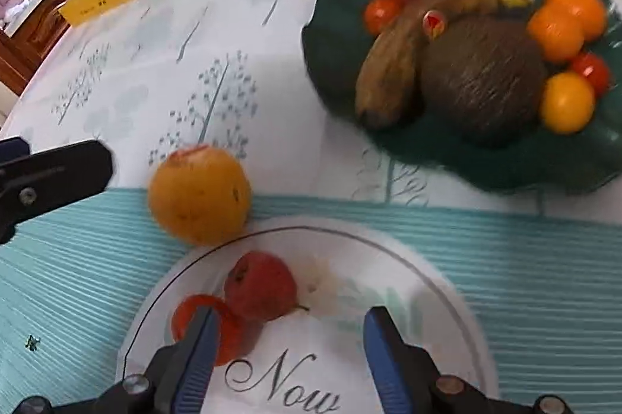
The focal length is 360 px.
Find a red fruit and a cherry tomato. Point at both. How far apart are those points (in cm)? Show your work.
Red fruit: at (258, 287), depth ≈ 15.5 cm
Cherry tomato: at (383, 11), depth ≈ 20.6 cm
Difference across the image ≈ 18.3 cm
Depth difference = 20.6 − 15.5 = 5.1 cm
Distance = √(difference across the image² + depth difference²) = √(18.3² + 5.1²) = 19.0 cm
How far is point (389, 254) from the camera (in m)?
0.169
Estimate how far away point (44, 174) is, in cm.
9.1
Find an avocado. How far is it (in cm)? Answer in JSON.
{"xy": [485, 70], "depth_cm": 13.1}
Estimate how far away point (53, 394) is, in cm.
19.9
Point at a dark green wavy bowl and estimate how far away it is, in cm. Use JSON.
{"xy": [568, 161], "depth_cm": 13.9}
